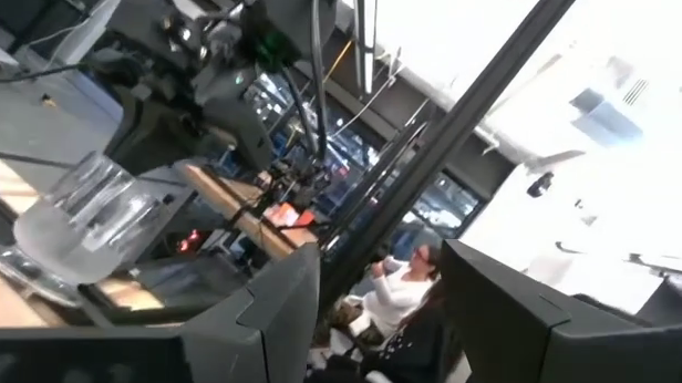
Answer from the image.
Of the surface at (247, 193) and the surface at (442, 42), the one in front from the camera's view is the surface at (247, 193).
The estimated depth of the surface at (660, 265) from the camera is 2.7 m.
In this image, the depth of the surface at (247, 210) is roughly 1.8 m.
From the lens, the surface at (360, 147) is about 4.7 m away.
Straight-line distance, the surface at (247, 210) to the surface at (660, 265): 3.2 m.
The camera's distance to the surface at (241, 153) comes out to 0.3 m.
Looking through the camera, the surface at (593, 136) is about 2.6 m away.
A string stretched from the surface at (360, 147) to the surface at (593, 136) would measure 2.7 m.
